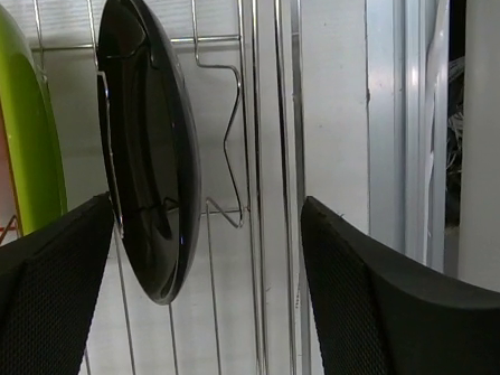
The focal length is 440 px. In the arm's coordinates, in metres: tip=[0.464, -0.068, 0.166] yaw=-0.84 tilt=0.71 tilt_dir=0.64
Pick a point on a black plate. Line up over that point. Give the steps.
Black plate: pixel (151, 163)
Where the gripper would land: (204, 196)
Gap right in the picture ≈ -0.022 m
Gap up in the picture ≈ 0.006 m
Picture right, in the arm's axes = (cos(yaw), sin(yaw)) = (cos(-0.84), sin(-0.84)) = (0.667, -0.745)
Picture up, in the arm's axes = (-sin(yaw), cos(yaw)) = (0.745, 0.667)
Move = gap right × picture right + gap up × picture up = -0.022 × (0.667, -0.745) + 0.006 × (0.745, 0.667) = (-0.010, 0.020) m
Target = tip + move = (0.464, -0.068) + (-0.010, 0.020) = (0.454, -0.048) m
Distance to move = √((-0.010)² + 0.020²) = 0.022 m
Lined up already (within 0.02 m)? 0.022 ≥ 0.02, so no
